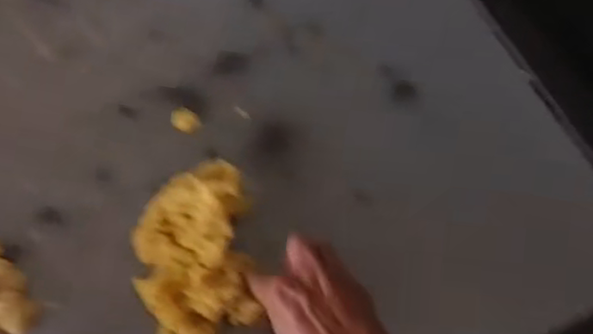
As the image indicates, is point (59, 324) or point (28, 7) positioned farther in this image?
point (28, 7)

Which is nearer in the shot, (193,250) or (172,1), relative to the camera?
(193,250)

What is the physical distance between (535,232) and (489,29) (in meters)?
0.22

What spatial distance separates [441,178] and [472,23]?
15.9 cm

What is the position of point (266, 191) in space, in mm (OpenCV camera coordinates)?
(-26, 21, 572)

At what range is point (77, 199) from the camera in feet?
1.88

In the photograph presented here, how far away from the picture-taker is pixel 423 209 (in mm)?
584

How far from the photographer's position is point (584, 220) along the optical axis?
0.60 m

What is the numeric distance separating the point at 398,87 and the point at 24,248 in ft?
1.19

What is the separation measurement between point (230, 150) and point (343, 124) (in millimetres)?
116

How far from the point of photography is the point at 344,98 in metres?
0.64

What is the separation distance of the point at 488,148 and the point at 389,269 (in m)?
0.13

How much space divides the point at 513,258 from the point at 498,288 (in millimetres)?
26

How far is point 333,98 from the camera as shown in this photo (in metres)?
0.65

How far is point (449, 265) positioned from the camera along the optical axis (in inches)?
21.90

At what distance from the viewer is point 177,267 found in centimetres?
52.3

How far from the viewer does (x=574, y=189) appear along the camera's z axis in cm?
60.7

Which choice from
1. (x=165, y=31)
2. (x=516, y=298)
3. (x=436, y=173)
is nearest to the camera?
(x=516, y=298)

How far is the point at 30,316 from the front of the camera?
1.701ft

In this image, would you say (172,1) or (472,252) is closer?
(472,252)

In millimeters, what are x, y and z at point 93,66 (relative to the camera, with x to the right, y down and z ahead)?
(-191, -94, 624)

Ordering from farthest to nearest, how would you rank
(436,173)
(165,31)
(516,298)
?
(165,31) → (436,173) → (516,298)

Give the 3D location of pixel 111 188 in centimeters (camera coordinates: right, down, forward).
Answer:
(-16.2, 1.9, 58.0)
